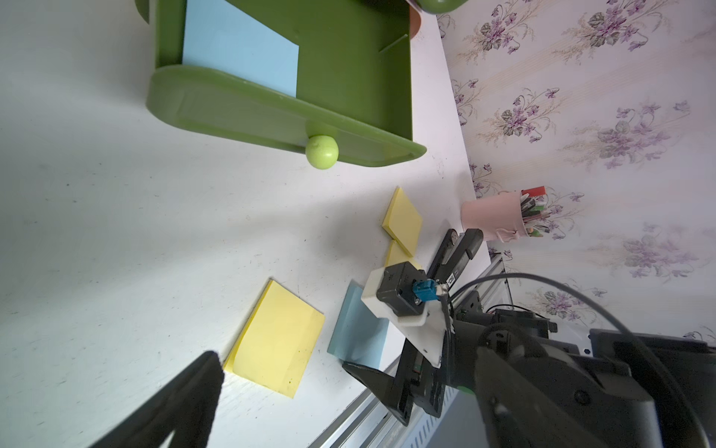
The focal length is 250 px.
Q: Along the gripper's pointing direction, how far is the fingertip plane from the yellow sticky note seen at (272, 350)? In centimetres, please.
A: 10 centimetres
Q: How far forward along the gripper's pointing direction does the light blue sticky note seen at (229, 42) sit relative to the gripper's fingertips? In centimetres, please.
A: 13 centimetres
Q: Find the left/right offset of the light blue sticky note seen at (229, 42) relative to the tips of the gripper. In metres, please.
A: Left: 0.08 metres
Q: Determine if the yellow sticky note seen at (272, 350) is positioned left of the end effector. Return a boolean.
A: True
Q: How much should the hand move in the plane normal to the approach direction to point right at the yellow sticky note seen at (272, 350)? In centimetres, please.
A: Left: 8 centimetres and down: 12 centimetres
